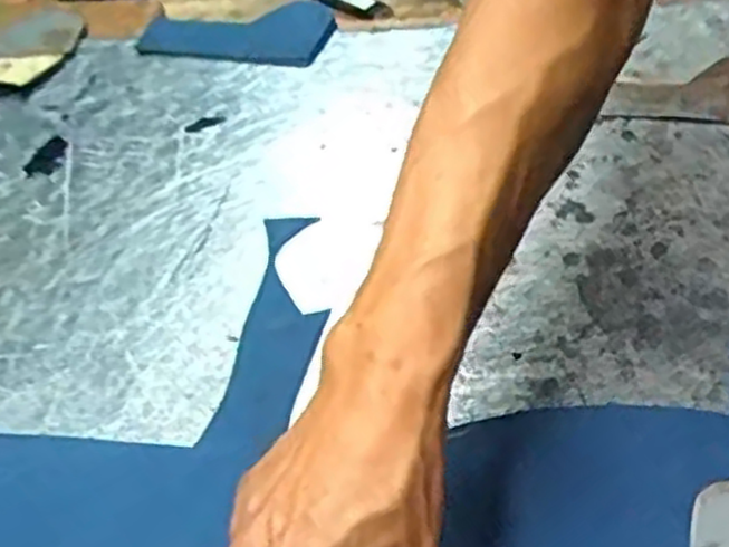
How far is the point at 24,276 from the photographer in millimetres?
565

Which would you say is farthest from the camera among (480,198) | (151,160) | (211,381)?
(151,160)

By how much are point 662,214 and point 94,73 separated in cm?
44.5

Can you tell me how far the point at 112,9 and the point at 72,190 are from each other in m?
0.21

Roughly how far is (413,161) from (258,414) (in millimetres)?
178

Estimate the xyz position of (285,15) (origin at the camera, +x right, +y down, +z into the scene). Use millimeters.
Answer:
(-58, -206, 690)

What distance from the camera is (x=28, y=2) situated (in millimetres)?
801

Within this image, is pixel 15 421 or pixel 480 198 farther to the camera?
pixel 15 421

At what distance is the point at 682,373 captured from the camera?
0.41 metres

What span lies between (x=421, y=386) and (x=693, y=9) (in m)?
0.41

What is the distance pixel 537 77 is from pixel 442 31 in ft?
1.01

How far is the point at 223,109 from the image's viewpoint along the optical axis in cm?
63.0

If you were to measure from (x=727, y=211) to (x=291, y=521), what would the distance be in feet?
1.03

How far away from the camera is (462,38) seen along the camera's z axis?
358mm

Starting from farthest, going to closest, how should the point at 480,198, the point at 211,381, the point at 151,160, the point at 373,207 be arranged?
the point at 151,160 → the point at 373,207 → the point at 211,381 → the point at 480,198

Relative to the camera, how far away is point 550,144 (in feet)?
1.15

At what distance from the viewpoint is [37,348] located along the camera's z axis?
0.52 meters

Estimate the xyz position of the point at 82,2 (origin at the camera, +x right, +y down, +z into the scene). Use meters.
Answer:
(-0.225, -0.224, 0.748)

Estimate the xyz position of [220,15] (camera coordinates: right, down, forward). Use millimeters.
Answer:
(-116, -219, 743)

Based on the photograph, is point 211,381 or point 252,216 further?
point 252,216

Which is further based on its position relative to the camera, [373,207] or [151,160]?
[151,160]

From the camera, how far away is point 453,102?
1.137ft

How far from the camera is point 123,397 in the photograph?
0.49 m
